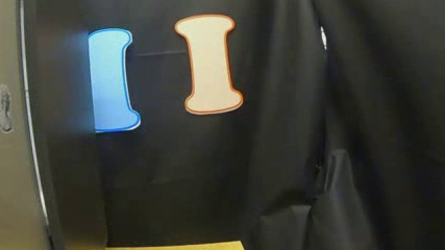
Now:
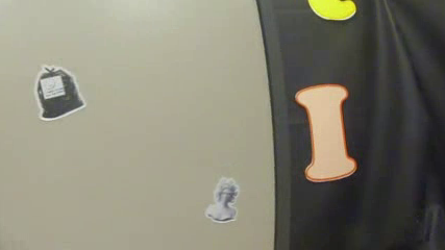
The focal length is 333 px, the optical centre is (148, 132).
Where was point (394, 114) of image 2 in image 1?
[289, 49]
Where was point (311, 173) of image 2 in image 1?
[190, 105]
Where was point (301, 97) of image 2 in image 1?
[181, 26]
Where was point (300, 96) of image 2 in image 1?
[180, 25]
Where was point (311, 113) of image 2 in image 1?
[191, 42]
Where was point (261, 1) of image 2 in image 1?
out of view
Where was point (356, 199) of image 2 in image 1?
[247, 138]
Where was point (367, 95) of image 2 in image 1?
[260, 28]
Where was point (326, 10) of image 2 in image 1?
out of view
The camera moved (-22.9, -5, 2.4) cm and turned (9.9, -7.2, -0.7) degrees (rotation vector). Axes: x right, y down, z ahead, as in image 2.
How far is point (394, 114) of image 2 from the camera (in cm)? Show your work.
Same point in image 1: (289, 49)
Lens distortion: too large to triangulate
Depth by eye: about 78.5 cm
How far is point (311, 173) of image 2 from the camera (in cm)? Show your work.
Same point in image 1: (190, 105)
Lens distortion: too large to triangulate
Depth by eye: about 83.6 cm
